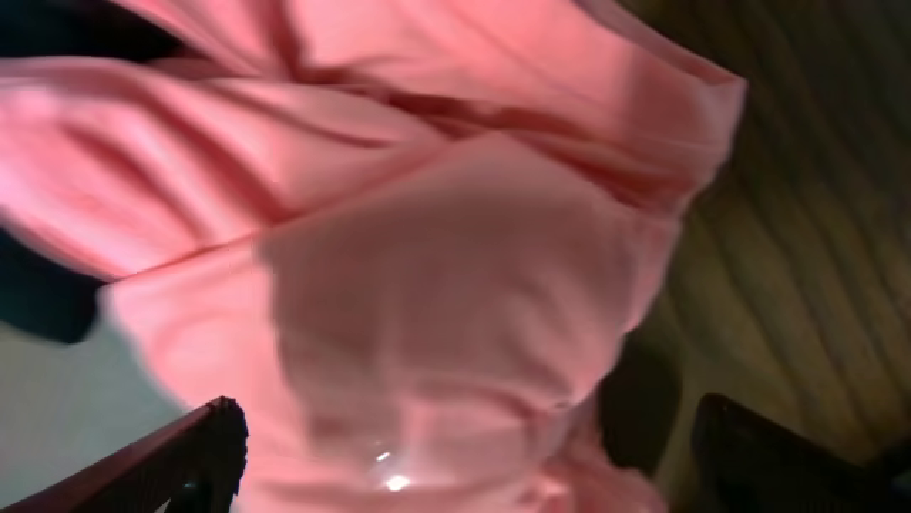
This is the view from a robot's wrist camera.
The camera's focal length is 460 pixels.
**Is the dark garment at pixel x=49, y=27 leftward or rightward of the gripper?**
Relative to the end effector, the dark garment at pixel x=49, y=27 falls on the left.

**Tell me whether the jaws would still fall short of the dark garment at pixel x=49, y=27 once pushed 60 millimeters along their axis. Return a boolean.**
false

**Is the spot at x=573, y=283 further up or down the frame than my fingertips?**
In the frame, the spot at x=573, y=283 appears further up.

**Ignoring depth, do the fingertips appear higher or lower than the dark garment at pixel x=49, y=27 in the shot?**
In the shot, the fingertips appear lower than the dark garment at pixel x=49, y=27.

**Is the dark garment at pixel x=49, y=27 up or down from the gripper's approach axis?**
To aim directly at the dark garment at pixel x=49, y=27, the end effector must shift, in its own frame, up.

